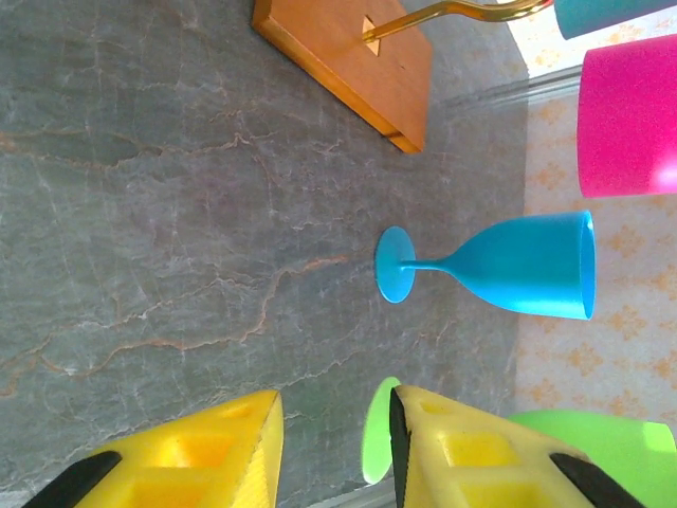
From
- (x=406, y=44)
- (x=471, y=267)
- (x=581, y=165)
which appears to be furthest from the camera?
(x=406, y=44)

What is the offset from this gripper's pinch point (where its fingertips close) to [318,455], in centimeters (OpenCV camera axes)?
(-1.2, 12.0, 22.6)

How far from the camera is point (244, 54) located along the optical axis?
0.881 ft

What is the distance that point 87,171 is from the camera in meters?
0.194

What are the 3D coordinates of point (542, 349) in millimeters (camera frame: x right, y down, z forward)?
(389, 177, 771)

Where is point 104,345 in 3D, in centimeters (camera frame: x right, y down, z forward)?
(-11.0, 4.4, 19.9)

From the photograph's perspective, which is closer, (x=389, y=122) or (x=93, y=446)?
(x=93, y=446)

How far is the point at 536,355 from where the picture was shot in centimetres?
77.4

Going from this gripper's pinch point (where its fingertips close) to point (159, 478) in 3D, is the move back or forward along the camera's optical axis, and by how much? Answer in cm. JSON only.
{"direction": "back", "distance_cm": 3.5}

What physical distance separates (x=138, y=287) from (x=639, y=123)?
0.257 metres

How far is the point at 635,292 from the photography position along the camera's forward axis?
2.322ft

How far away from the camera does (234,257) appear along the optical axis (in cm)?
26.0

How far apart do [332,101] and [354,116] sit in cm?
3.1

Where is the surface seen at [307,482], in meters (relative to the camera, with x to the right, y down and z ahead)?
(-0.019, 0.169, 0.308)

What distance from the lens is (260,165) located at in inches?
10.94

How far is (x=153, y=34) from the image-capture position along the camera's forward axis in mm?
220

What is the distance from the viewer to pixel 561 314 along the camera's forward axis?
0.998ft

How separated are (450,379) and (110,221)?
1.423ft

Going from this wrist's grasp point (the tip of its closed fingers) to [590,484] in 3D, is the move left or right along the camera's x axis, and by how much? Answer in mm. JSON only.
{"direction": "right", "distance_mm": 34}

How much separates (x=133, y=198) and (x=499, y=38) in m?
0.704

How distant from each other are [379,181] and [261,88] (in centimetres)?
15.1

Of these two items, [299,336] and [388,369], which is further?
[388,369]

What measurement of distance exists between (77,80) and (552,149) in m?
0.880

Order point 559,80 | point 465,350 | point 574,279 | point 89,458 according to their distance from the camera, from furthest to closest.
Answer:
point 559,80 → point 465,350 → point 574,279 → point 89,458

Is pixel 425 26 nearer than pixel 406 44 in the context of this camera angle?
No

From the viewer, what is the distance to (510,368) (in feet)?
2.317

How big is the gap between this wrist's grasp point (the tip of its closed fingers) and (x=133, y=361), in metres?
0.156
